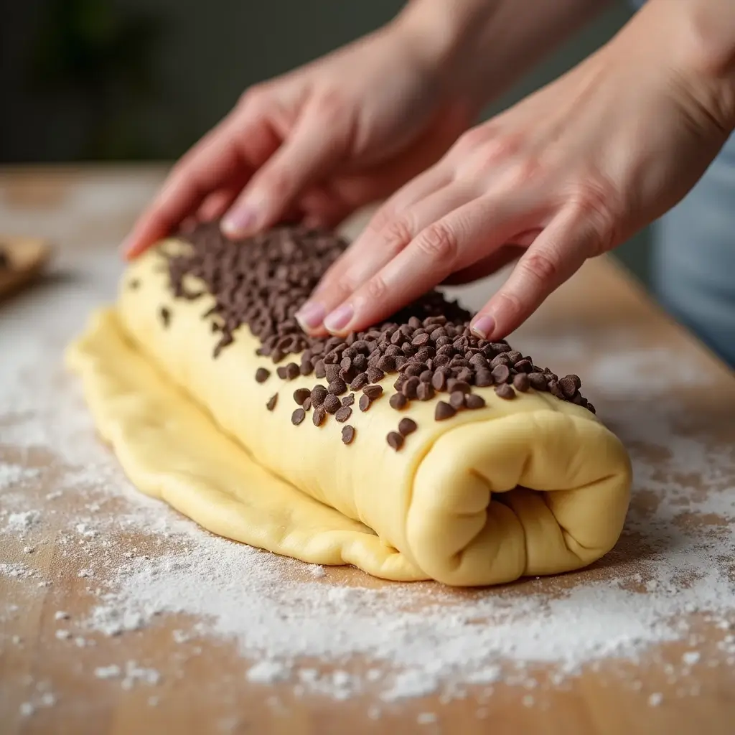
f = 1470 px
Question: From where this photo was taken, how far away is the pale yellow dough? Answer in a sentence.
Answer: From the look of it, the pale yellow dough is 0.625 m from the camera.

